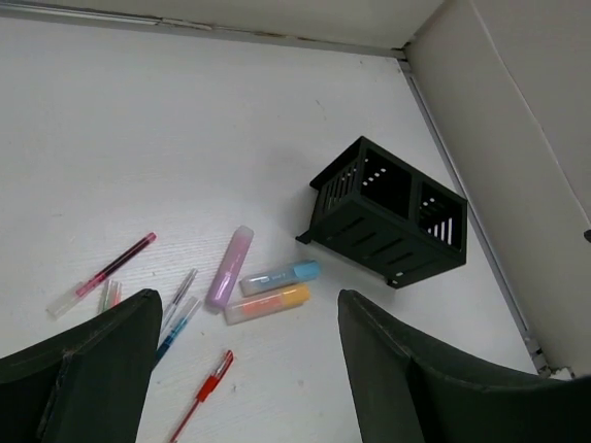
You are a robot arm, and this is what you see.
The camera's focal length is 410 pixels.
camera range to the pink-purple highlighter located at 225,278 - 502 mm.
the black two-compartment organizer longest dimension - 234 mm.
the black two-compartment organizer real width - 149 mm.
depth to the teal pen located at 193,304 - 478 mm.
